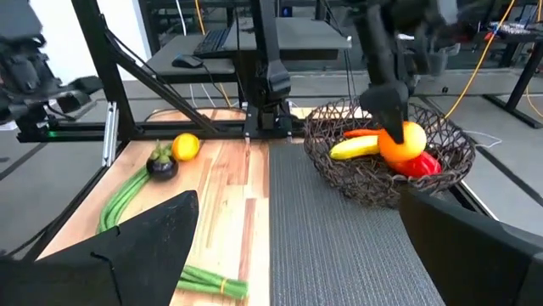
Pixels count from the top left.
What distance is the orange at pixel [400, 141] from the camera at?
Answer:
about 46.9 cm
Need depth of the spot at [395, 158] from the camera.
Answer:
about 51.3 cm
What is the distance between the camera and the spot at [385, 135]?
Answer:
about 51.5 cm
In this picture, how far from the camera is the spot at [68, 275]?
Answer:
about 4.8 cm
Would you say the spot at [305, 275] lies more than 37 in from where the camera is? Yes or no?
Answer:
no
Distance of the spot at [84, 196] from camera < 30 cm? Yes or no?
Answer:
no
